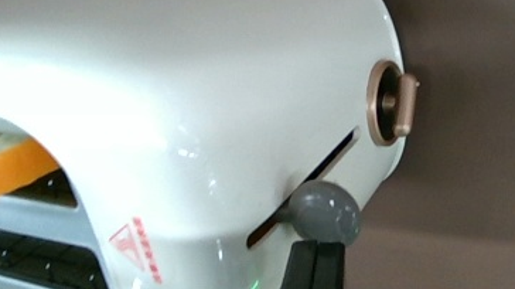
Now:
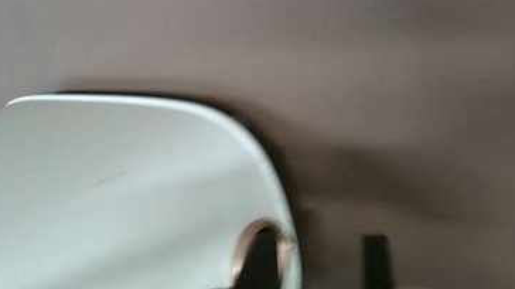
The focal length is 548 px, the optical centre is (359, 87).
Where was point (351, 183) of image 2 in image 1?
[469, 19]
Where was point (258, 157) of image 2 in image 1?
out of view
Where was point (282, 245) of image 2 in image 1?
[405, 80]
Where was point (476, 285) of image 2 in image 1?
out of view
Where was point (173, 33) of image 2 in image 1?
out of view
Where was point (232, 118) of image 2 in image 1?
out of view
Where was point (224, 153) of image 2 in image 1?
out of view
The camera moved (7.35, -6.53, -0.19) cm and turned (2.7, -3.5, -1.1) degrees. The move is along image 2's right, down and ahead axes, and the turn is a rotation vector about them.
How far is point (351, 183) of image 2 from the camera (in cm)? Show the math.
Match in image 1: (469, 19)
Lens distortion: small
Corrected for the turn = (469, 19) rotated by (-2.7, 3.5, 1.1) degrees = (505, 47)
Shift in x = 505 - 351 = 154 px
Pixels from centre = 505 - 359 = 146 px
Depth = (focal length × move right - pixels from centre × move ahead) / shift = (548 × 7.35 - 146 × (-0.19)) / 154 = (4027.8 - (-27.74)) / 154 = 4055.54 / 154 = 26.3 cm
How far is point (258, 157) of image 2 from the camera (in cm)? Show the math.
Match in image 1: out of view, so can't triangulate
Depth ≈ 26.2 cm
